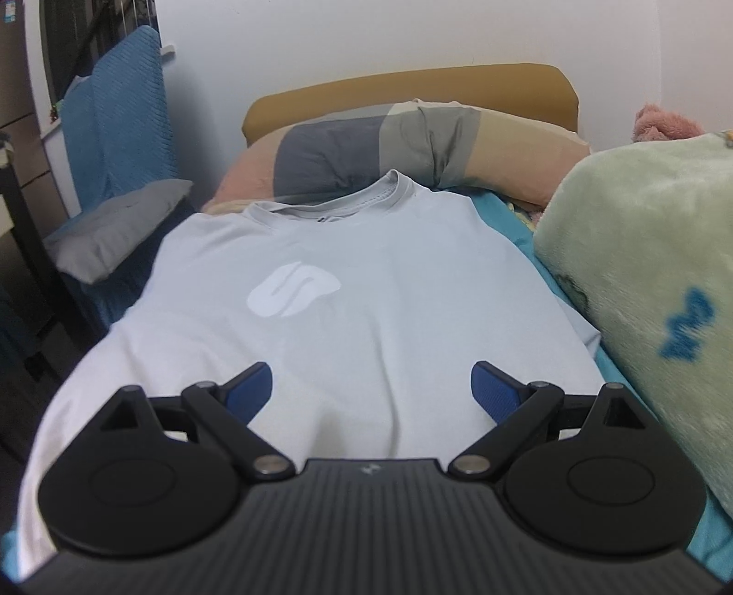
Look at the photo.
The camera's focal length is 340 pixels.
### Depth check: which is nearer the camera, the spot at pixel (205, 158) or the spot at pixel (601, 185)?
the spot at pixel (601, 185)

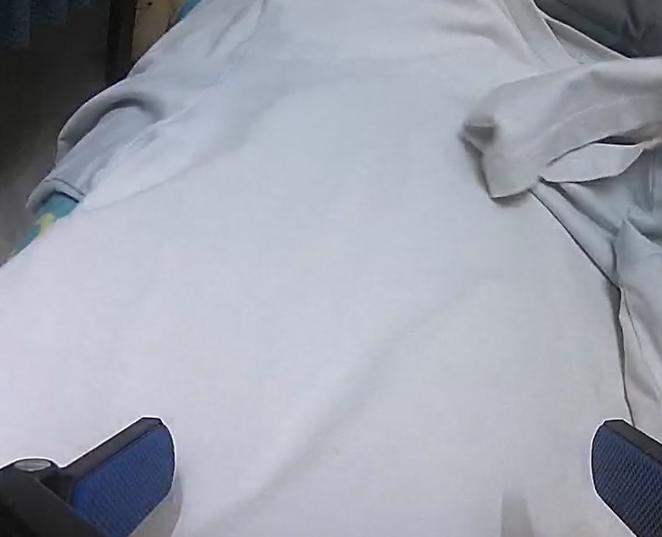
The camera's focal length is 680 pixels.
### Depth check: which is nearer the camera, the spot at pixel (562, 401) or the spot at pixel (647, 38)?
the spot at pixel (562, 401)

